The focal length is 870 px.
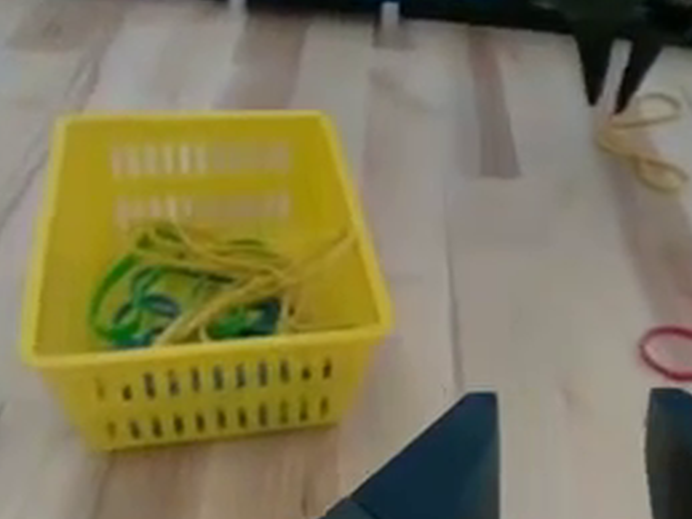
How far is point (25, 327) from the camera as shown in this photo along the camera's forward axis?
0.930ft

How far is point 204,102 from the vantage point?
0.526 meters

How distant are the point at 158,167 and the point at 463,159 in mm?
174

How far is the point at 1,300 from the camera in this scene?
0.382 m

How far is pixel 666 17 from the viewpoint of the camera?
44.3 centimetres

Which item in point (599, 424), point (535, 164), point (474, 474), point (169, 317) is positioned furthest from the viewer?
point (535, 164)

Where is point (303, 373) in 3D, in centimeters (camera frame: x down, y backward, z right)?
(3.8, -29.9, -1.3)

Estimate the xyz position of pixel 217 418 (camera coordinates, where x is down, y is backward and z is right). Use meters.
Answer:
(0.055, -0.312, -0.043)

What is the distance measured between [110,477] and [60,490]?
0.052 ft

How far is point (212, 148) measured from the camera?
0.400m

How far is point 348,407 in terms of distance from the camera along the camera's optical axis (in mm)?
336

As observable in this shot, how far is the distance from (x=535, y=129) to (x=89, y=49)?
0.281 m

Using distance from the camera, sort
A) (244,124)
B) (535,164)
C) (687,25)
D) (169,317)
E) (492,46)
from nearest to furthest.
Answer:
(169,317) < (244,124) < (687,25) < (535,164) < (492,46)

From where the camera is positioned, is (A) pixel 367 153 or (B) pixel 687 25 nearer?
(B) pixel 687 25

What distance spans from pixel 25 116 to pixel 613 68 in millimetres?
376

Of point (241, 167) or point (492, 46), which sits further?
point (492, 46)

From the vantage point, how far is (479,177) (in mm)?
476

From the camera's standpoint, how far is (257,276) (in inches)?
14.80

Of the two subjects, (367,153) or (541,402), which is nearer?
(541,402)

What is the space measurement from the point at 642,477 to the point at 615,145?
25.9 cm

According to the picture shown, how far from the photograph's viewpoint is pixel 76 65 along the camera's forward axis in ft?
1.827

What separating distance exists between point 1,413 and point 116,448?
47 millimetres

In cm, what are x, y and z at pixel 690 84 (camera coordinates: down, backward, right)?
(-12.7, -59.2, 24.7)
